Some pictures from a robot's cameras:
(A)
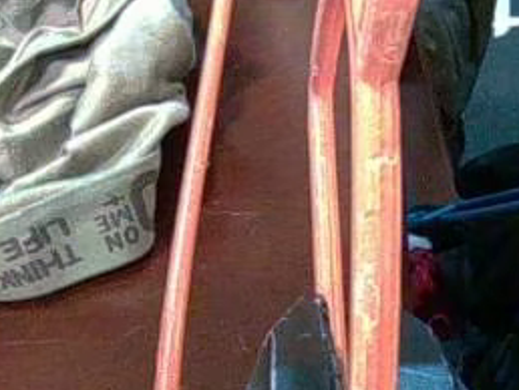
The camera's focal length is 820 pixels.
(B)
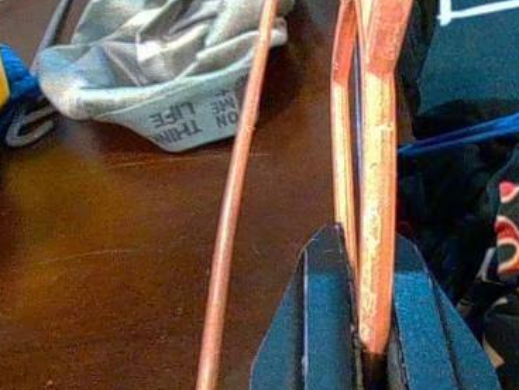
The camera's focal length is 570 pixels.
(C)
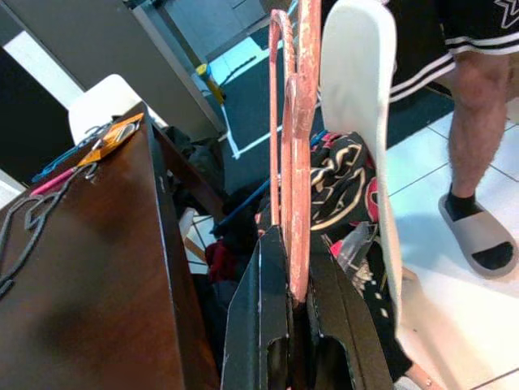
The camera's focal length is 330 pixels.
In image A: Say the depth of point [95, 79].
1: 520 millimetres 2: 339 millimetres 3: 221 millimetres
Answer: 2
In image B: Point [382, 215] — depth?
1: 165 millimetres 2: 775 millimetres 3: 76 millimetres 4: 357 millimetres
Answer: 3
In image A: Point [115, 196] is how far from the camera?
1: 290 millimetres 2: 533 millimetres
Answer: 1
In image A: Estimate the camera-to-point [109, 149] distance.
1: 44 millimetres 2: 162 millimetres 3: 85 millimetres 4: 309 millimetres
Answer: 4
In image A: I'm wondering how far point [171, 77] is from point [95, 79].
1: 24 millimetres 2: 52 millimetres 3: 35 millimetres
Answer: 3
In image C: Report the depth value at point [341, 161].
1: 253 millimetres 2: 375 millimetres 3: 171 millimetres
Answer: 2
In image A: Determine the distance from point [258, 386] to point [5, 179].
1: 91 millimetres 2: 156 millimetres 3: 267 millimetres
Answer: 3
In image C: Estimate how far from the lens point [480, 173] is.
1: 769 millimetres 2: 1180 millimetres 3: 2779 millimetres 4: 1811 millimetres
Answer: 1
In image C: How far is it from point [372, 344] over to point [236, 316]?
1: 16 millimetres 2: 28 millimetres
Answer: 2
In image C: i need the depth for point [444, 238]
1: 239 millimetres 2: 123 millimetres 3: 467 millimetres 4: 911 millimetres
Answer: 4
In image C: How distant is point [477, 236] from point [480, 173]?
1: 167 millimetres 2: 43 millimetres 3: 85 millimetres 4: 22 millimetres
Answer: 1
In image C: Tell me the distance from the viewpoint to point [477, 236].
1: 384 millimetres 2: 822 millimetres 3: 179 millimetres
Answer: 2
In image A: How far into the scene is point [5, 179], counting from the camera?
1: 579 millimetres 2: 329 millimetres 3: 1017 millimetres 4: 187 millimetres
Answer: 2
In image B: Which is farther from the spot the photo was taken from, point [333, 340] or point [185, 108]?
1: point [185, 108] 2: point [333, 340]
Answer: 1
